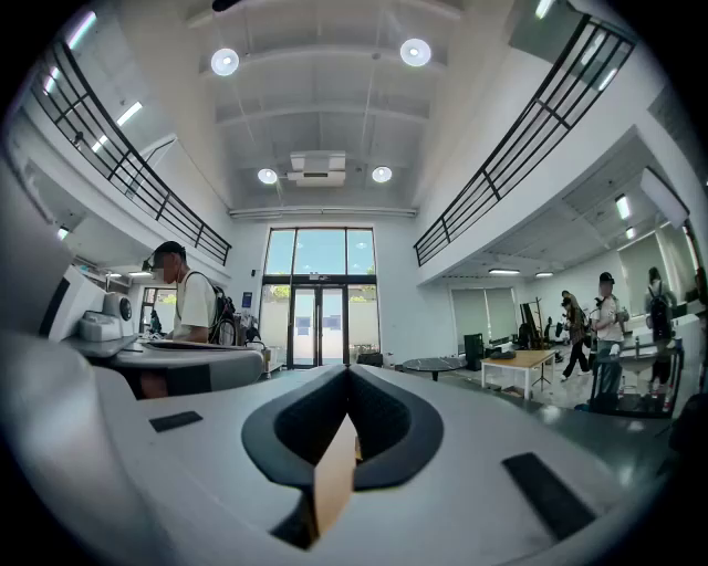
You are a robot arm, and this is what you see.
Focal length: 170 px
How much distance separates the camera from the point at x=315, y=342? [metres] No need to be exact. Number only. 4.1
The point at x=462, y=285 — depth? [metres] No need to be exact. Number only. 4.5
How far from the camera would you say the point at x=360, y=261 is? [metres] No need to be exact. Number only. 4.8
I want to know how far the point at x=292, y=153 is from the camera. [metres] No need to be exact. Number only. 3.2
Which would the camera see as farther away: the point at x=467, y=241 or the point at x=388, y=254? point at x=388, y=254
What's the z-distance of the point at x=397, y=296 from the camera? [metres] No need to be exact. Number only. 4.3
